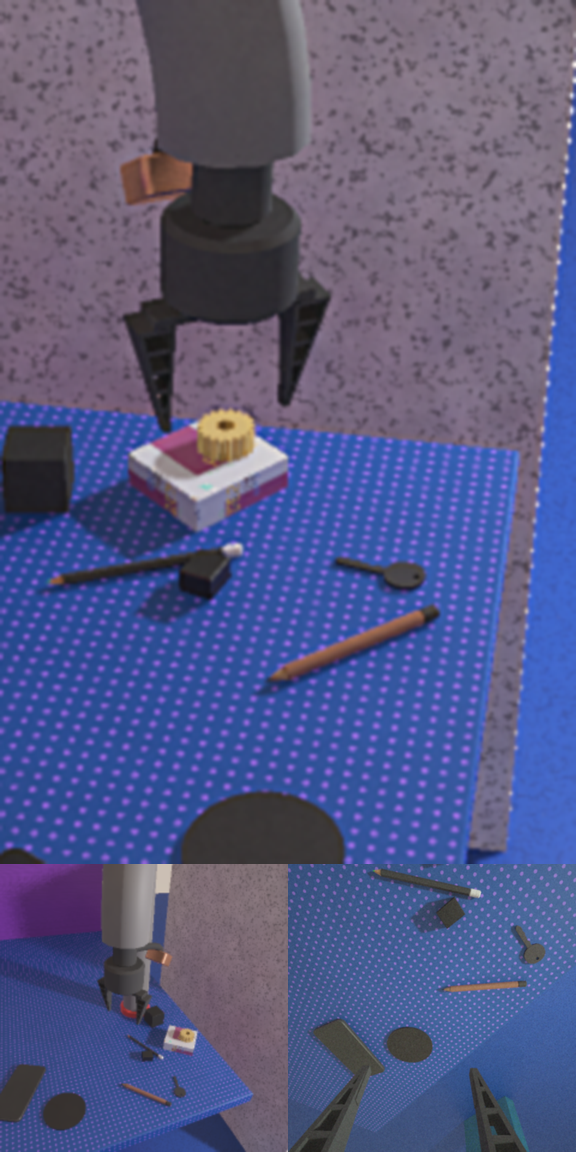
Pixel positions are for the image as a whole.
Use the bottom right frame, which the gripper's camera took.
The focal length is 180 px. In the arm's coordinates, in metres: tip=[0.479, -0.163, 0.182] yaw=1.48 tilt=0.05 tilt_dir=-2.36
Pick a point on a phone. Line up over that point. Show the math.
Phone: at (348, 1046)
Going straight down, the gripper lands at: (435, 974)
Offset right in the picture ≈ -0.161 m
Offset up in the picture ≈ -0.144 m
Picture right, in the arm's axes = (cos(yaw), sin(yaw)) = (cos(1.48), sin(1.48)) = (0.091, 0.996)
Picture up, in the arm's axes = (-sin(yaw), cos(yaw)) = (-0.996, 0.091)
Move = offset right * picture right + offset up * picture up = -0.161 * (0.091, 0.996) + (-0.144) * (-0.996, 0.091) = (0.129, -0.173) m
New position = tip + move = (0.479, -0.163) + (0.129, -0.173) = (0.608, -0.336) m
Distance to move = sqrt(0.129^2 + (-0.173)^2) = 0.216 m
Lined up already (within 0.02 m)? 0.216 >= 0.02, so no
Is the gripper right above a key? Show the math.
Key: at (531, 949)
Going straight down, the gripper lands at: (435, 974)
Offset right in the picture ≈ 0.128 m
Offset up in the picture ≈ 0.041 m
Picture right, in the arm's axes = (cos(yaw), sin(yaw)) = (cos(1.48), sin(1.48)) = (0.091, 0.996)
Picture up, in the arm's axes = (-sin(yaw), cos(yaw)) = (-0.996, 0.091)
Move = offset right * picture right + offset up * picture up = 0.128 * (0.091, 0.996) + 0.041 * (-0.996, 0.091) = (-0.029, 0.131) m
New position = tip + move = (0.479, -0.163) + (-0.029, 0.131) = (0.450, -0.032) m
Distance to move = sqrt((-0.029)^2 + 0.131^2) = 0.134 m
Lined up (within 0.02 m)? 0.134 >= 0.02, so no
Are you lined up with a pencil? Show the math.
Pencil: at (428, 882)
Going straight down, the gripper lands at: (435, 974)
Offset right in the picture ≈ -0.008 m
Offset up in the picture ≈ 0.112 m
Picture right, in the arm's axes = (cos(yaw), sin(yaw)) = (cos(1.48), sin(1.48)) = (0.091, 0.996)
Picture up, in the arm's axes = (-sin(yaw), cos(yaw)) = (-0.996, 0.091)
Move = offset right * picture right + offset up * picture up = -0.008 * (0.091, 0.996) + 0.112 * (-0.996, 0.091) = (-0.112, 0.002) m
New position = tip + move = (0.479, -0.163) + (-0.112, 0.002) = (0.367, -0.161) m
Distance to move = sqrt((-0.112)^2 + 0.002^2) = 0.112 m
Lined up (within 0.02 m)? 0.112 >= 0.02, so no
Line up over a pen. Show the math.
Pen: at (486, 986)
Going straight down, the gripper lands at: (435, 974)
Offset right in the picture ≈ 0.078 m
Offset up in the picture ≈ -0.013 m
Picture right, in the arm's axes = (cos(yaw), sin(yaw)) = (cos(1.48), sin(1.48)) = (0.091, 0.996)
Picture up, in the arm's axes = (-sin(yaw), cos(yaw)) = (-0.996, 0.091)
Move = offset right * picture right + offset up * picture up = 0.078 * (0.091, 0.996) + (-0.013) * (-0.996, 0.091) = (0.020, 0.077) m
New position = tip + move = (0.479, -0.163) + (0.020, 0.077) = (0.499, -0.086) m
Distance to move = sqrt(0.020^2 + 0.077^2) = 0.080 m
Lined up already (within 0.02 m)? 0.080 >= 0.02, so no
